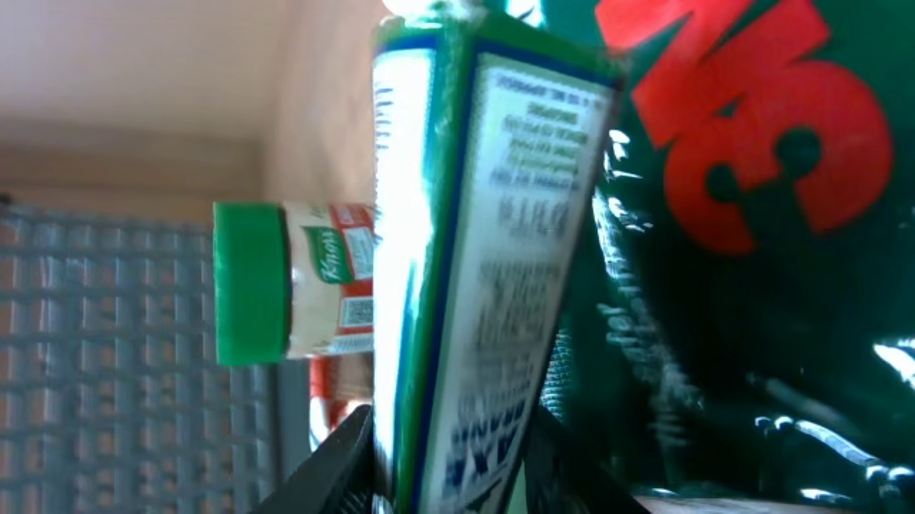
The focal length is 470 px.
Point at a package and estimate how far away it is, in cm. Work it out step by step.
Position in the image: (293, 249)
Edge pixels: (294, 204), (294, 357)
Size in pixels = 357 - 204 = 153 px
True size ≈ 6.0 cm
Distance = focal length · true size / size in pixels = 470 · 6.0 / 153 = 18.4 cm
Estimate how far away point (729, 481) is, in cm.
8.4
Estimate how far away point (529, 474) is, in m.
0.086
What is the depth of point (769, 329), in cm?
7.9
